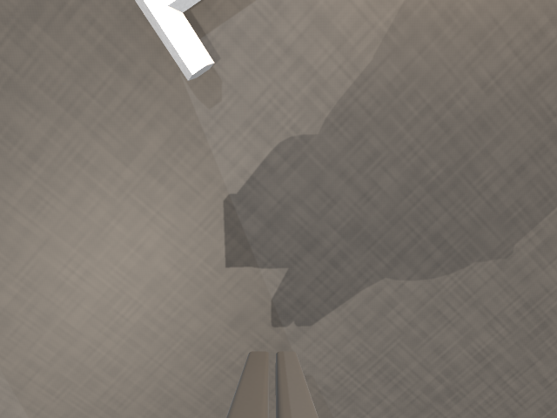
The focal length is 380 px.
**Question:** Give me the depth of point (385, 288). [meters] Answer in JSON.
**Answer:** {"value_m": 0.124}

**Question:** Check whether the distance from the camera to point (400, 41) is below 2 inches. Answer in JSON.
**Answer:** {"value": false}

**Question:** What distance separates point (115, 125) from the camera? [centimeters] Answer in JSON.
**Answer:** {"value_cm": 10.7}

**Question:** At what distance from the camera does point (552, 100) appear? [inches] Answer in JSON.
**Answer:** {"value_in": 4.4}

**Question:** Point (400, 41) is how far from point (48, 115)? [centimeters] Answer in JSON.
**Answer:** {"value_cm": 10.1}

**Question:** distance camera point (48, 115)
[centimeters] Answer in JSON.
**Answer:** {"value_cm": 10.5}

